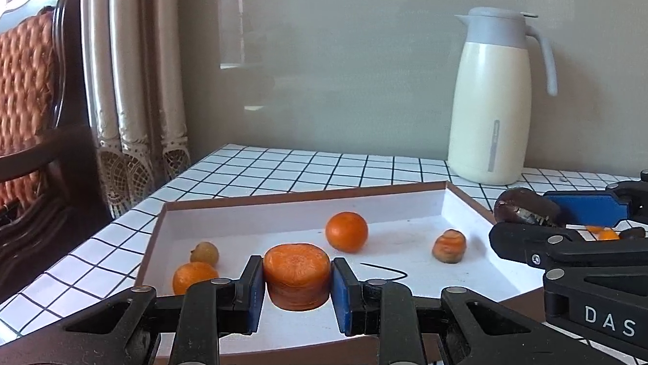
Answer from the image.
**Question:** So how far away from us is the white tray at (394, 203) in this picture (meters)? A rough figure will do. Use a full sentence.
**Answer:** The range from the camera to the white tray at (394, 203) is 0.42 m.

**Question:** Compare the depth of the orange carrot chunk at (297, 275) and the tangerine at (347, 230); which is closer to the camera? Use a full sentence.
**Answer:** Measured from the camera, the closer of the orange carrot chunk at (297, 275) and the tangerine at (347, 230) is the orange carrot chunk.

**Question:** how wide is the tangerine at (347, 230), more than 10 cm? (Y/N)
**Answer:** N

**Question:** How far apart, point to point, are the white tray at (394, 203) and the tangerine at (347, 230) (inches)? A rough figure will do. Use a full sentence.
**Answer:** The vector from the white tray at (394, 203) to the tangerine at (347, 230) has a length of 4 in.

